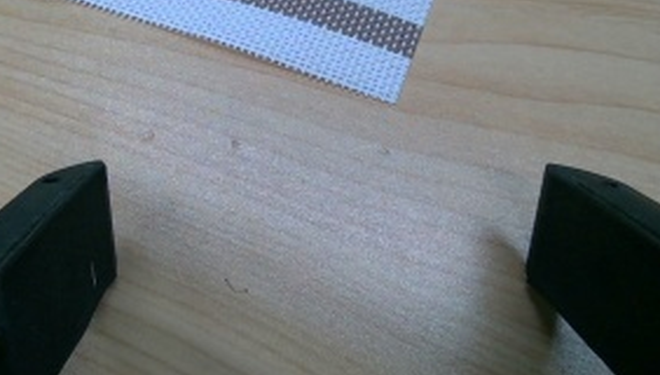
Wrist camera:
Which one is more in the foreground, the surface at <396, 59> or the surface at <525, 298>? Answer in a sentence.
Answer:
Between the surface at <396, 59> and the surface at <525, 298>, the one closer to the camera is the surface at <525, 298>.
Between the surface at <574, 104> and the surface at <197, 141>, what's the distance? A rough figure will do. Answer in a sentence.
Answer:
As the crow flies, the surface at <574, 104> to the surface at <197, 141> is 9 centimetres.
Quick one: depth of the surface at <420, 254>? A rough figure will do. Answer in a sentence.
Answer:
From where the picture was taken, the surface at <420, 254> is about 11 centimetres away.
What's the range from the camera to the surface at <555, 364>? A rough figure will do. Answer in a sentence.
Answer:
The distance between the lens and the surface at <555, 364> is 10 centimetres.
